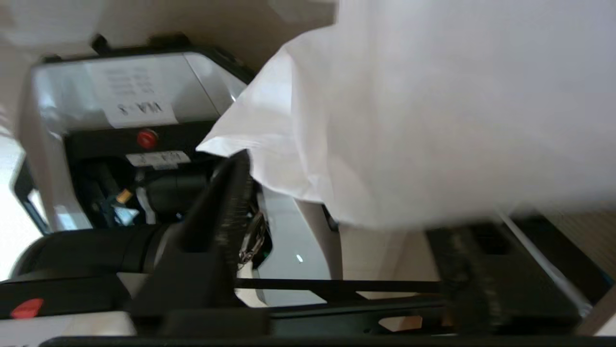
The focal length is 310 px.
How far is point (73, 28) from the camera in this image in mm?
632

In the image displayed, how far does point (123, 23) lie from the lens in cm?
62.9

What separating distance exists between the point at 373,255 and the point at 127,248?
796 mm

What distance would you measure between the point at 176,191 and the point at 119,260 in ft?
0.920

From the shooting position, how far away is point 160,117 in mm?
474

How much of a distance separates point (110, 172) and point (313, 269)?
425 millimetres

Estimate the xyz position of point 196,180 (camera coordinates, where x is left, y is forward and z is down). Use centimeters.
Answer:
(21.6, 59.5, 0.9)

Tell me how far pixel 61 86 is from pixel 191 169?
0.229m

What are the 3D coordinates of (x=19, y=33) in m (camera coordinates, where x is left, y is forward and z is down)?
(0.599, 0.636, -0.293)

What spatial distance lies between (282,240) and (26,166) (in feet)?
1.537

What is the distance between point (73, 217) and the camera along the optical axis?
566mm

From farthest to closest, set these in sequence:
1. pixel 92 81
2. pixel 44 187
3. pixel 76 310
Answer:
pixel 44 187
pixel 92 81
pixel 76 310

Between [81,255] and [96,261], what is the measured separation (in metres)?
0.022

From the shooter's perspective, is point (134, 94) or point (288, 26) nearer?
point (134, 94)

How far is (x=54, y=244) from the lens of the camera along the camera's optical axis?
350 millimetres

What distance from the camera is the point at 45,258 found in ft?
1.103

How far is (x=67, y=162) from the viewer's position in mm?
510

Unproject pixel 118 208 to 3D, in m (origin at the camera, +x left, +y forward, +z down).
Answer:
(0.375, 0.606, 0.063)

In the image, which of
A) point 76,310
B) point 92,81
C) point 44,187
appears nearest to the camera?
point 76,310

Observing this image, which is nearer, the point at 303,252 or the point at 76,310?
the point at 76,310

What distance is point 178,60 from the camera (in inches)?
16.89

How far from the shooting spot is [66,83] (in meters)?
0.445
